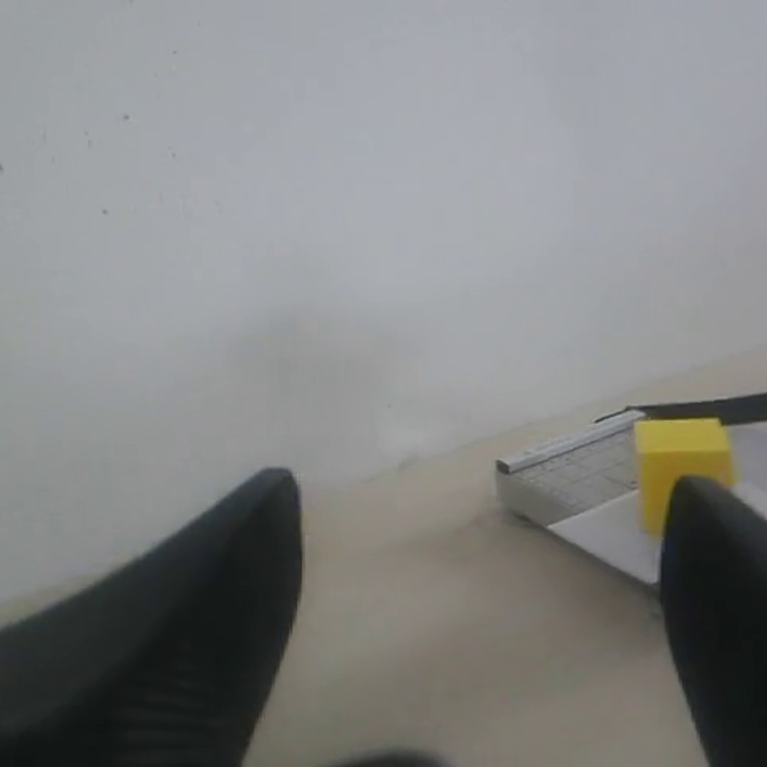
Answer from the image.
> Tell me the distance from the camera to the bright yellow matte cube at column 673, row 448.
52.1 cm
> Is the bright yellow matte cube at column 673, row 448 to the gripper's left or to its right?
Right
